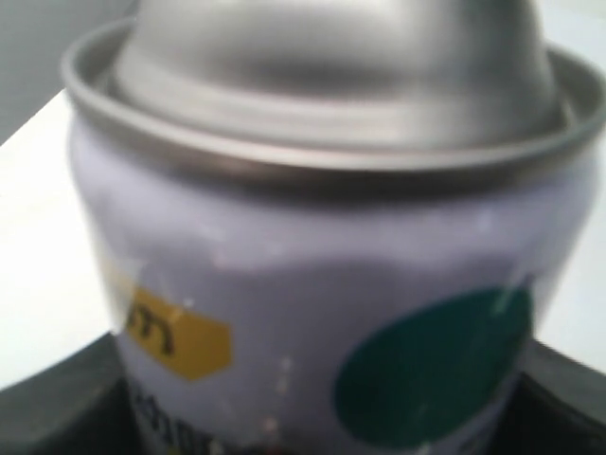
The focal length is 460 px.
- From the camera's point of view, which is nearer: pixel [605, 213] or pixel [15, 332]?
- pixel [605, 213]
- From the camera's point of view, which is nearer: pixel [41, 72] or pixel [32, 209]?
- pixel [32, 209]
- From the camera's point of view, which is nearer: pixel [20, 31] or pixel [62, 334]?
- pixel [62, 334]
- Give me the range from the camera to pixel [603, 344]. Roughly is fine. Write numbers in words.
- nineteen centimetres
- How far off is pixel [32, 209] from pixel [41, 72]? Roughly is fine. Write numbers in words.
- thirty-seven centimetres
